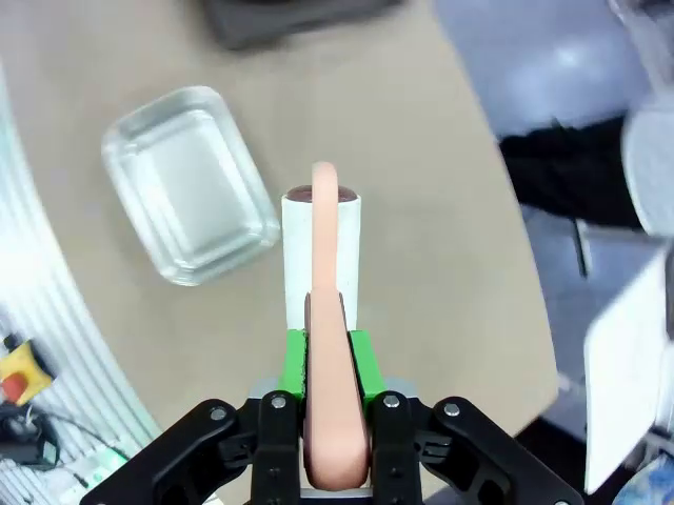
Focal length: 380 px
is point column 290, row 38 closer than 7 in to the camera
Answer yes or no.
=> No
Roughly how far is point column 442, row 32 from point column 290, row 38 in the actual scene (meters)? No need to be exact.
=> Approximately 0.23 m.
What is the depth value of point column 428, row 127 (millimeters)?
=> About 481 mm from the camera.
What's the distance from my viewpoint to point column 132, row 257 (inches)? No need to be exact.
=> The depth is 15 in.
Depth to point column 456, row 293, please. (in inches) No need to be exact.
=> That's 20 in.
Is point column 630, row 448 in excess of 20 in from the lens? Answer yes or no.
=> Yes
